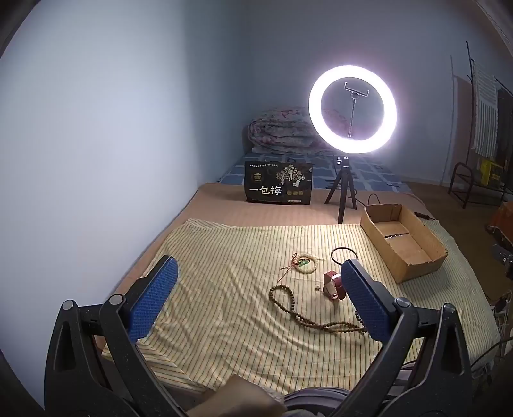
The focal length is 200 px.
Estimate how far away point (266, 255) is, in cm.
47.9
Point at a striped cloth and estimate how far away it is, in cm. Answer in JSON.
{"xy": [218, 326], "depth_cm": 30.9}
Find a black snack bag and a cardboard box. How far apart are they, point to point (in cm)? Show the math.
Black snack bag: at (276, 183), depth ≈ 68.1 cm
Cardboard box: at (412, 252), depth ≈ 40.5 cm
Difference in the image plane ≈ 41.1 cm
Depth difference = 68.1 - 40.5 = 27.6 cm
Total distance = sqrt(difference in the image plane^2 + depth difference^2) = sqrt(41.1^2 + 27.6^2) = 49.5 cm
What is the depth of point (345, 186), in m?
0.574
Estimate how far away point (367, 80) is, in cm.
39.3
